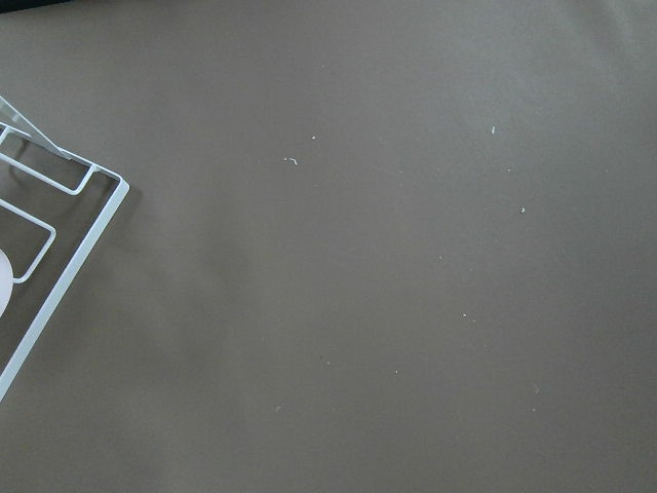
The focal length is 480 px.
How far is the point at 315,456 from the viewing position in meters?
0.32

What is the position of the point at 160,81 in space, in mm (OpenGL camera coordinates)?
(-139, 139, -395)

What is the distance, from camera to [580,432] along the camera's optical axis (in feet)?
1.08

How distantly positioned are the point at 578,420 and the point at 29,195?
434 millimetres

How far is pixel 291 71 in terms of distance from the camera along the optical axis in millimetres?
401

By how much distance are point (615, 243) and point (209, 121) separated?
332 millimetres

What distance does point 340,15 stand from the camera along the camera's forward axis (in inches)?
16.42

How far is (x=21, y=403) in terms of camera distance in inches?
12.80

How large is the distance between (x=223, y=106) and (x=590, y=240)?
309mm

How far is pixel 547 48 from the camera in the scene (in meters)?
0.41

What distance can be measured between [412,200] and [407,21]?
168 millimetres

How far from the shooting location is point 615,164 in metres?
0.38

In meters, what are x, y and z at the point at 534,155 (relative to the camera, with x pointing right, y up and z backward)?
(0.166, 0.076, -0.385)

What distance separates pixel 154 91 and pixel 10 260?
0.17 metres

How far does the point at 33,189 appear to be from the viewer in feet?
1.20

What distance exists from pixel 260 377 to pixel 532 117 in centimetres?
29.9

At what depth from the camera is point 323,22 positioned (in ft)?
1.36

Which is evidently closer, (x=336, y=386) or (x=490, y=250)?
(x=336, y=386)

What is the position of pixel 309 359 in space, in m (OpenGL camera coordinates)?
(-0.014, -0.078, -0.338)

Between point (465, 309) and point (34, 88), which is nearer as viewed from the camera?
point (465, 309)

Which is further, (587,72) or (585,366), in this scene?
(587,72)
